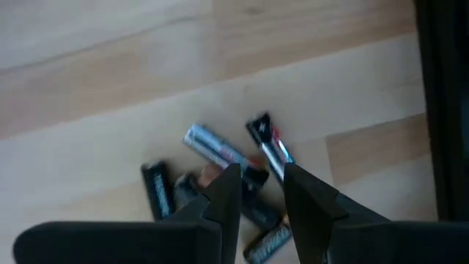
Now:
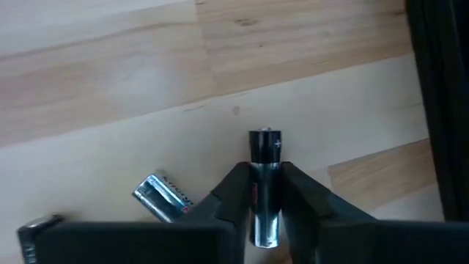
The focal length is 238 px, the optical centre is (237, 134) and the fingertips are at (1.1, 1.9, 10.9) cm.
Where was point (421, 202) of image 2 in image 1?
[413, 169]
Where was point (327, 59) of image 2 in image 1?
[330, 41]
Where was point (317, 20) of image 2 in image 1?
[321, 6]
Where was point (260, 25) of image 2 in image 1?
[268, 12]
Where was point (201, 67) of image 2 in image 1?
[218, 52]
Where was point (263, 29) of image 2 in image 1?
[270, 17]
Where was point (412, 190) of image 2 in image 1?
[406, 158]
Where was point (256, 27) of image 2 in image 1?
[264, 15]
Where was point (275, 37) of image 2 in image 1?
[281, 23]
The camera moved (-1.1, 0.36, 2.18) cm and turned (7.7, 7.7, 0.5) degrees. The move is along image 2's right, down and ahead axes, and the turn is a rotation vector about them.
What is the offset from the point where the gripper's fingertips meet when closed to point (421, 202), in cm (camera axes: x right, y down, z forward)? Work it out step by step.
In image 1: (413, 169)
Lens distortion: small
Without the rotation = (413, 169) rotated by (-7.7, -7.7, -0.5) degrees = (372, 197)
Disparity in x = 372 - 421 = -49 px
Pixels from centre = 372 - 237 = 135 px
Depth = (focal length * move right - pixels from centre * move ahead) / disparity = (238 * (-1.1) - 135 * 2.18) / (-49) = (-261.8 - 294.3) / (-49) = -556.1 / (-49) = 11.3 cm
Right of the camera = (x - centre x) * depth / focal length = (421 - 237) * 11.3 / 238 = 8.7 cm
Down from the camera = (y - centre y) * depth / focal length = (202 - 134) * 11.3 / 238 = 3.2 cm
Offset = (right, down, depth) - fingertips = (8.7, 3.2, 11.3) - (1.1, 1.9, 10.9) = (7.6, 1.3, 0.4) cm
Between the fingers? no
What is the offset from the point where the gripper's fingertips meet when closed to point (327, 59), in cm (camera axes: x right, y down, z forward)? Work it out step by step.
In image 1: (330, 41)
Lens distortion: small
Without the rotation = (330, 41) rotated by (-7.7, -7.7, -0.5) degrees = (291, 79)
Disparity in x = 291 - 327 = -36 px
Pixels from centre = 291 - 237 = 54 px
Depth = (focal length * move right - pixels from centre * move ahead) / disparity = (238 * (-1.1) - 54 * 2.18) / (-36) = (-261.8 - 117.72) / (-36) = -379.52 / (-36) = 10.5 cm
Right of the camera = (x - centre x) * depth / focal length = (327 - 237) * 10.5 / 238 = 4.0 cm
Down from the camera = (y - centre y) * depth / focal length = (59 - 134) * 10.5 / 238 = -3.3 cm
Offset = (right, down, depth) - fingertips = (4.0, -3.3, 10.5) - (1.1, 1.9, 10.9) = (2.9, -5.2, -0.4) cm
Between the fingers? no
